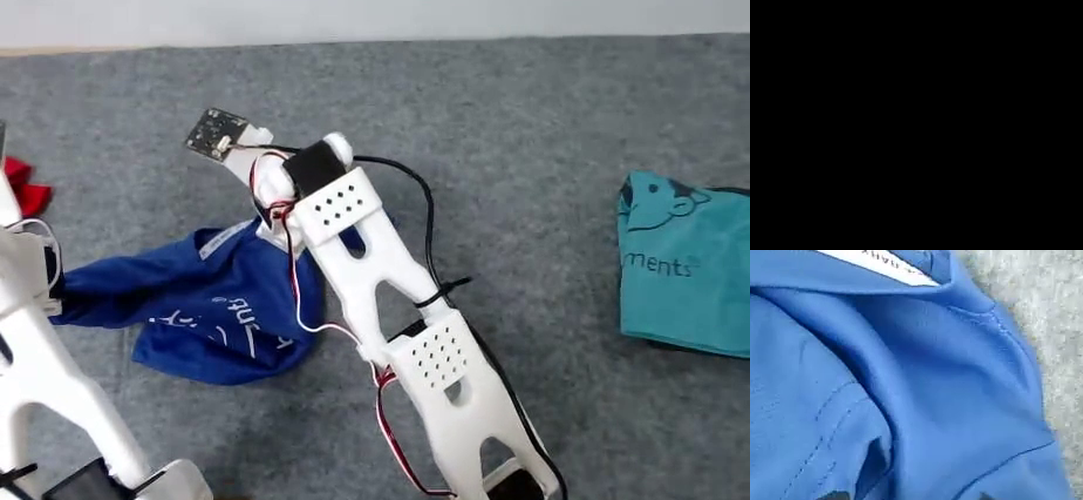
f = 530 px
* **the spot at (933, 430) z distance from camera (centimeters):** 14.8
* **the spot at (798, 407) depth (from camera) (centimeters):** 13.7
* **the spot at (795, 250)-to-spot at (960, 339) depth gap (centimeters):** 2.1
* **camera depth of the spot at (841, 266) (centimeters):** 14.2
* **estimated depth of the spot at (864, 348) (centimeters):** 14.4
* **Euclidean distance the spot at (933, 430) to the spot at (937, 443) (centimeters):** 0.4
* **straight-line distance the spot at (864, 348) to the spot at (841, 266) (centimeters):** 2.2
